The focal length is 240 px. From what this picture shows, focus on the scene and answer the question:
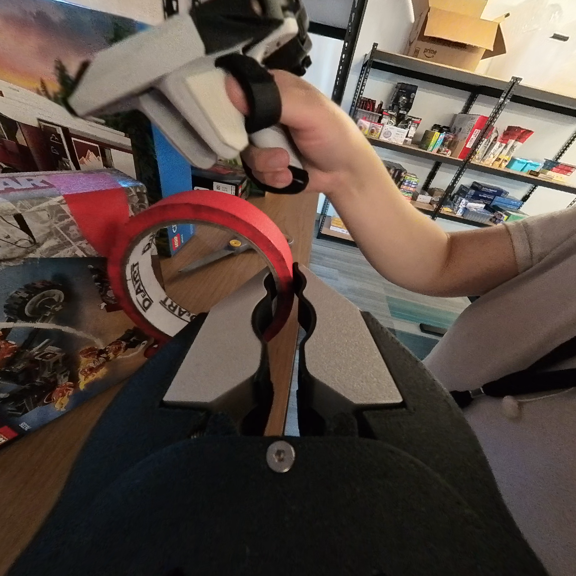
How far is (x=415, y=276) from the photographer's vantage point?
1.129 feet

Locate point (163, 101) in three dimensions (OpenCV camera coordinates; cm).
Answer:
(-7.0, -10.5, 13.6)

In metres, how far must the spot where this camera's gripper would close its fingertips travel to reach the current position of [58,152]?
0.290

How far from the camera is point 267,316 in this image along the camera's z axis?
10.5 cm

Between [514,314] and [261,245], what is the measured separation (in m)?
0.325

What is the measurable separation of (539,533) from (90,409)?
1.101ft

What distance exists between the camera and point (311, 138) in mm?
182

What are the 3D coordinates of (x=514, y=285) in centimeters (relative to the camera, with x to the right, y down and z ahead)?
(28.2, -0.3, 30.0)

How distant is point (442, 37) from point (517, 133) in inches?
47.30

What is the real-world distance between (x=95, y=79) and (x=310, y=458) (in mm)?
154

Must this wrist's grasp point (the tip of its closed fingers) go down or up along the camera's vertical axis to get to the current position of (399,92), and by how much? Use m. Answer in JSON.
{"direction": "up", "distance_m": 1.992}

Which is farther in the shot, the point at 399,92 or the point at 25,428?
the point at 399,92

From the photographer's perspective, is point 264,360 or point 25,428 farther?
point 25,428

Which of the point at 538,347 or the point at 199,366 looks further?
the point at 538,347

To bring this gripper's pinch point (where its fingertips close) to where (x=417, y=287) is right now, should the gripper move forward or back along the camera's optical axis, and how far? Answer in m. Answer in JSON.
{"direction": "forward", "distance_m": 0.212}

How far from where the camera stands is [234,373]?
0.236 ft

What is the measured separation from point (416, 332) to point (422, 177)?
7.006 feet

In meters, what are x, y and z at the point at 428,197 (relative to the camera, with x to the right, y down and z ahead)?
(1.651, -1.066, 2.839)

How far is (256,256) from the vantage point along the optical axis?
366 millimetres

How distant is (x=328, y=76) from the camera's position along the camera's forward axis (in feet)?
8.579

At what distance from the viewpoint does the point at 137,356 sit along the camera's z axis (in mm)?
191

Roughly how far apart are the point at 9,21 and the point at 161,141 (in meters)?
0.124

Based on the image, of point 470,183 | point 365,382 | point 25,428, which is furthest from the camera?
point 470,183

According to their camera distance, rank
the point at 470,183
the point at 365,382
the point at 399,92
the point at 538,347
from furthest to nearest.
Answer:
the point at 470,183 → the point at 399,92 → the point at 538,347 → the point at 365,382

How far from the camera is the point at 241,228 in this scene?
0.347 ft

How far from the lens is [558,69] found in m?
2.026

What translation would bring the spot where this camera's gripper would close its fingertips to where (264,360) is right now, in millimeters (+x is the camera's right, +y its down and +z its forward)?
(-7, 37, -77)
